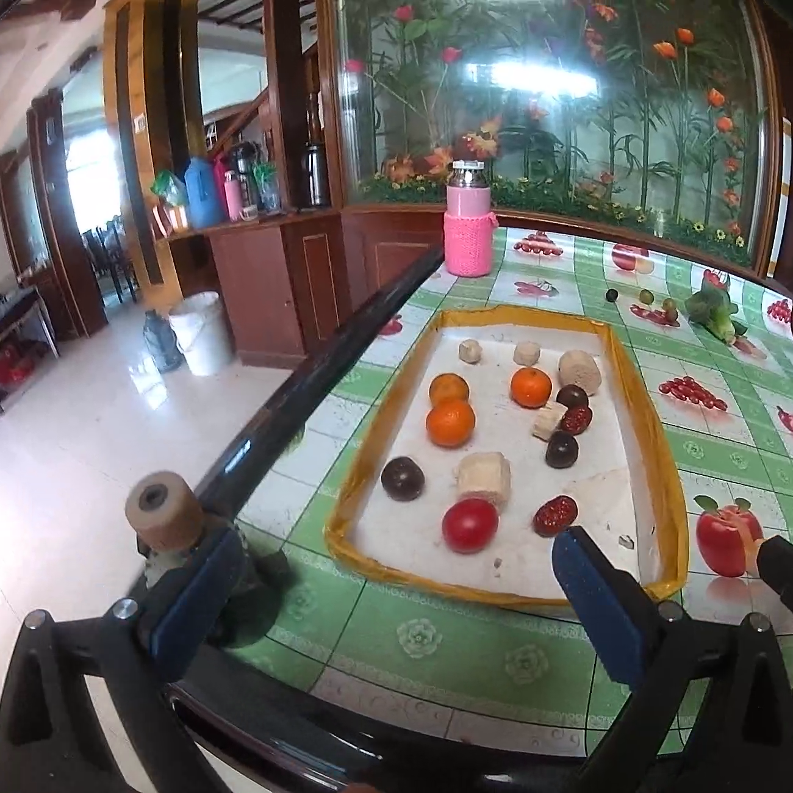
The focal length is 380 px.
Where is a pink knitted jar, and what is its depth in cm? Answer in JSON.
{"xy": [468, 238], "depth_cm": 51.2}
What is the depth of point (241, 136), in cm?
142.8
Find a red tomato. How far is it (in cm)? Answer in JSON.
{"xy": [471, 518], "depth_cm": 19.4}
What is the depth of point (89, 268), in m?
2.41
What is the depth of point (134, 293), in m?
3.17
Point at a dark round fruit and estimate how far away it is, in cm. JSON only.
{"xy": [403, 480], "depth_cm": 22.7}
